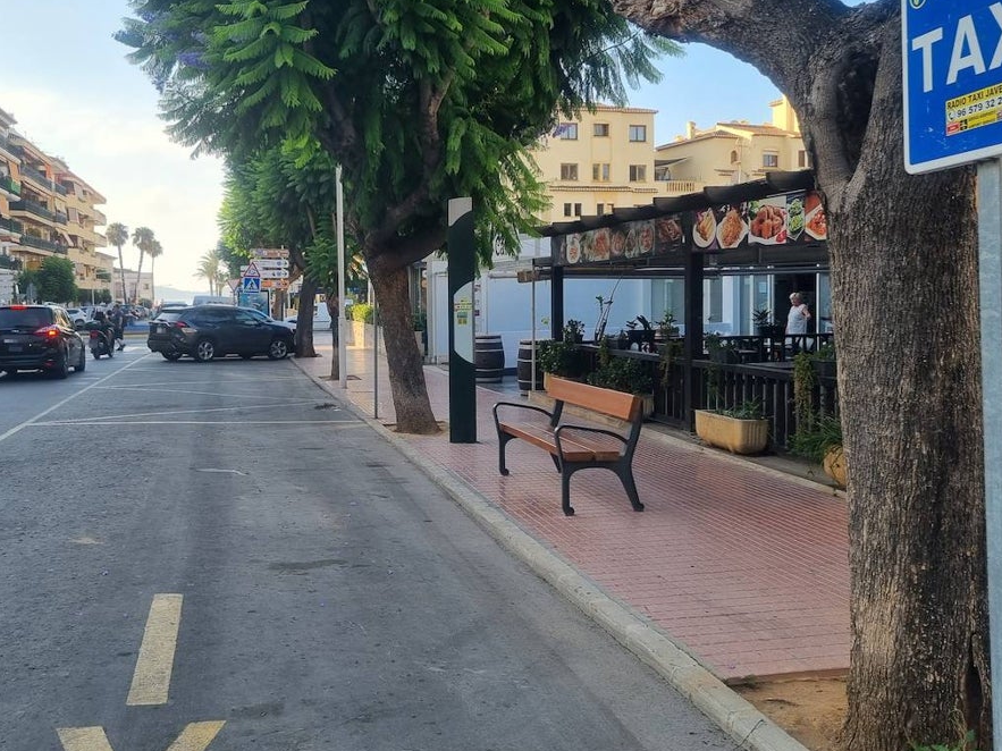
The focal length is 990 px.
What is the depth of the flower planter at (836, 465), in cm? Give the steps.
Opposite edges: (837, 445), (841, 489)
Physical size ~ 39.2 cm
Size in pixels = sqrt((841 - 837)**2 + (489 - 445)**2) = 44 px
Distance from the camera = focal length * physical size / size in pixels = 990 * 39.2 / 44 = 882.0 cm
